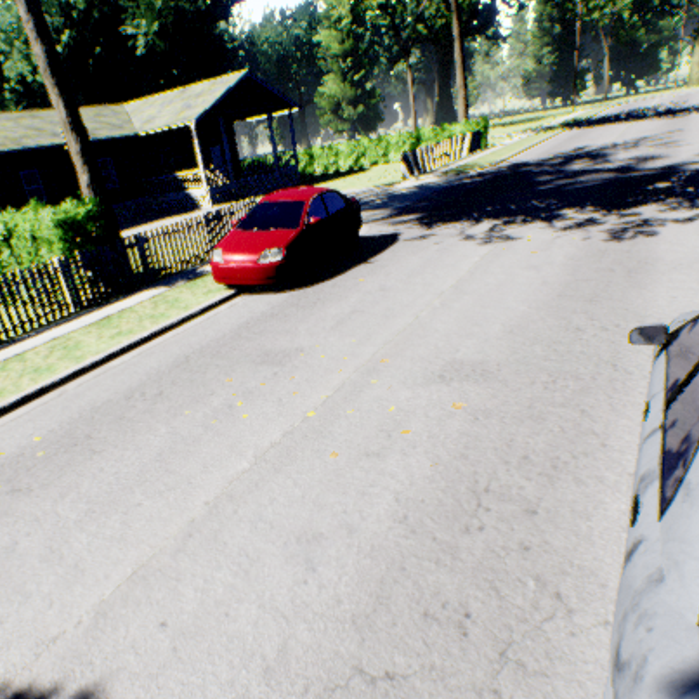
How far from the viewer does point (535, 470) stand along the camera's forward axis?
473 centimetres

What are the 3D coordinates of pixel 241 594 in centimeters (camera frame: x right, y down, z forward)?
(-75, 171, 364)

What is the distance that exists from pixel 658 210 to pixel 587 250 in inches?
145

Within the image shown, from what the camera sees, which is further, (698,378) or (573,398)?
(573,398)

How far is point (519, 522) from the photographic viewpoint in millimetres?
4132

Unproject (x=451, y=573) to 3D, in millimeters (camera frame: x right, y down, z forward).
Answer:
(674, 1519, 3695)

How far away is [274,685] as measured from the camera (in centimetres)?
294

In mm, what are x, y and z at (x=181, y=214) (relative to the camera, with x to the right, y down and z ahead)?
(-9745, -7569, 31789)

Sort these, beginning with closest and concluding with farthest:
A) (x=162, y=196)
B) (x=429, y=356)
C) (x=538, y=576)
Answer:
(x=538, y=576) → (x=429, y=356) → (x=162, y=196)

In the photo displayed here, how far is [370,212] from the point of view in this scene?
66.3 ft

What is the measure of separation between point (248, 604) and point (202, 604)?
34 centimetres

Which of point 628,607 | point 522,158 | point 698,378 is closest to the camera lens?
point 628,607

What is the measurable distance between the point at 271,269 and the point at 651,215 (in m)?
8.43

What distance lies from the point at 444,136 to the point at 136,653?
4083 centimetres

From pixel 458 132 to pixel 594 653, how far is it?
132 feet

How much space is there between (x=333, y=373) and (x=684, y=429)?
473cm

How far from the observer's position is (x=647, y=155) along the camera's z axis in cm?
2361

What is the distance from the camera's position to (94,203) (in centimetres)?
1273

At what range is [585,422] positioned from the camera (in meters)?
5.40

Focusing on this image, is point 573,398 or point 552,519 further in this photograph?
point 573,398

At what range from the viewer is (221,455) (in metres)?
5.49

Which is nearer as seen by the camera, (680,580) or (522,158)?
(680,580)

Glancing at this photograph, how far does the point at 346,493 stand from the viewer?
4.66m
